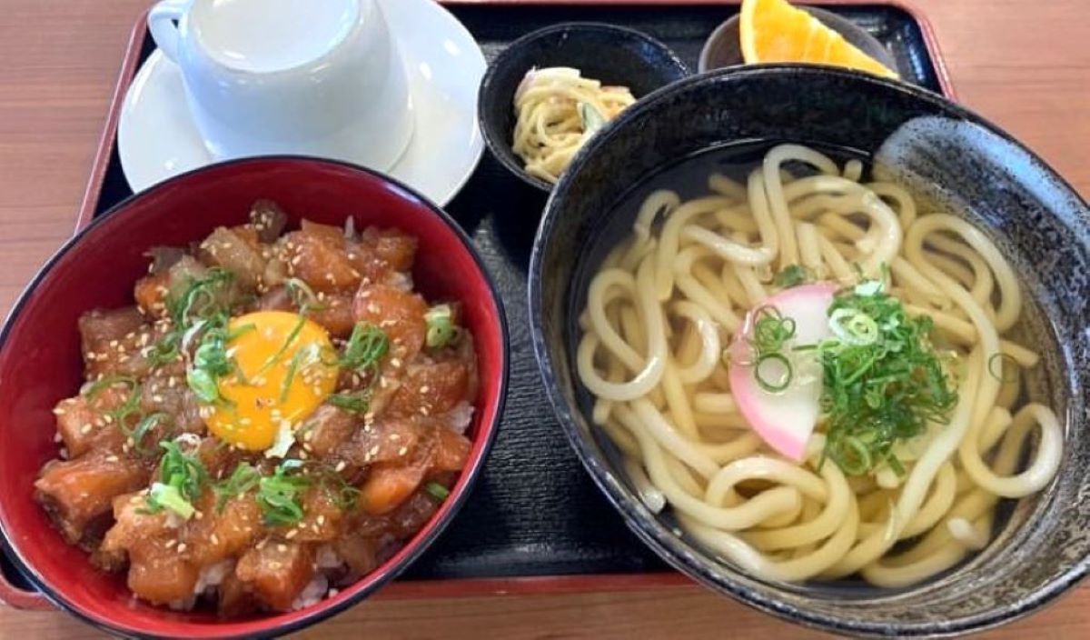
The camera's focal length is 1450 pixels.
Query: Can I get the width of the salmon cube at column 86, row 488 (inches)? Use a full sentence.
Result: To grasp the salmon cube at column 86, row 488, the gripper must open about 0.8 in.
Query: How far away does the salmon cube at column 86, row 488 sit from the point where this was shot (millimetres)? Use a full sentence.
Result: In this image, the depth of the salmon cube at column 86, row 488 is roughly 510 mm.
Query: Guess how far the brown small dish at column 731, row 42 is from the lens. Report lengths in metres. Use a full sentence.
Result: Seen from the camera, the brown small dish at column 731, row 42 lies at a depth of 0.680 m.
